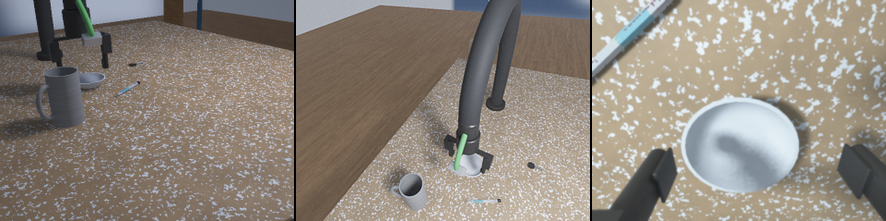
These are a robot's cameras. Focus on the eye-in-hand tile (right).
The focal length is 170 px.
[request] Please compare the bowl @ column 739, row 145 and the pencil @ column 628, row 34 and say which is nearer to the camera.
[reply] the pencil
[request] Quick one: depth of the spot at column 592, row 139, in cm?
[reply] 16.0 cm
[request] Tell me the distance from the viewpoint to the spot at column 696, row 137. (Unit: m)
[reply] 0.142 m
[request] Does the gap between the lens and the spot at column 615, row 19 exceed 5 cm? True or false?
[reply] true
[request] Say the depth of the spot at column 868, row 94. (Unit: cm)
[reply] 13.6 cm
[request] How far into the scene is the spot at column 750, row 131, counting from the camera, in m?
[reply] 0.148 m
